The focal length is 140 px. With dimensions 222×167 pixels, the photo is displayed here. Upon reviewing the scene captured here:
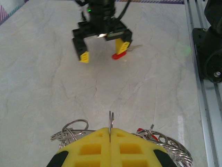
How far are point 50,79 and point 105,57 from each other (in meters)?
0.164

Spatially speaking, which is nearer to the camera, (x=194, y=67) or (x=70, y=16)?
(x=194, y=67)

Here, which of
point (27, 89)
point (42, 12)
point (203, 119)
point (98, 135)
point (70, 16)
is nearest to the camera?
point (98, 135)

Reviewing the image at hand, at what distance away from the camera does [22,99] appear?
13.27 inches

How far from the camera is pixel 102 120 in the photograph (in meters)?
0.292

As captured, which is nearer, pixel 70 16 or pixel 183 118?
pixel 183 118

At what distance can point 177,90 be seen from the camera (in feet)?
1.048

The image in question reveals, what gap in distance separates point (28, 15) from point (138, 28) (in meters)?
0.461

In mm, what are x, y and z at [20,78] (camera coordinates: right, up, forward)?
(-247, 16, 377)

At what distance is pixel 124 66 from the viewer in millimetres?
373

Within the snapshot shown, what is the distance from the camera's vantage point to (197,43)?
0.393 metres

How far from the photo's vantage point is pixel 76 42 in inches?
12.35

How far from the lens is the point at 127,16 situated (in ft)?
1.673

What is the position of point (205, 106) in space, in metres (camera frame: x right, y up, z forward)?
(0.209, -0.049, 0.294)

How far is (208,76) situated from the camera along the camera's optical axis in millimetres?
322

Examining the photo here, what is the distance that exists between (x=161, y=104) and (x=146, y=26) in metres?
0.294

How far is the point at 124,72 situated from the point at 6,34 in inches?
18.57
